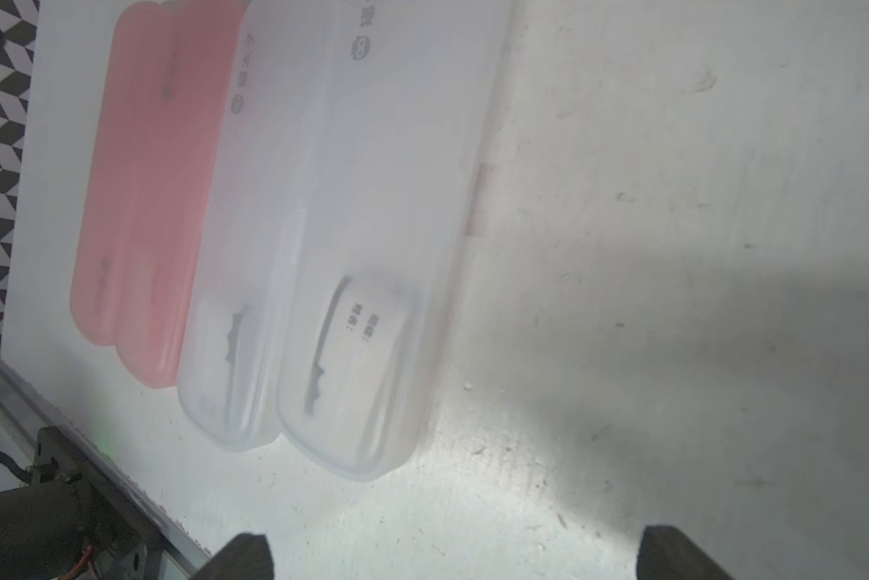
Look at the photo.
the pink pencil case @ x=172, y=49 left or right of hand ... left
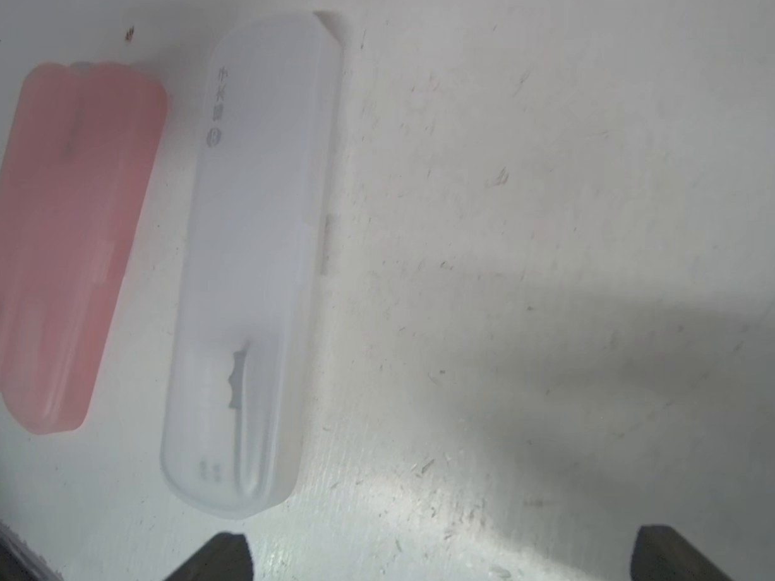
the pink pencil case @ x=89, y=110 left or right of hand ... left
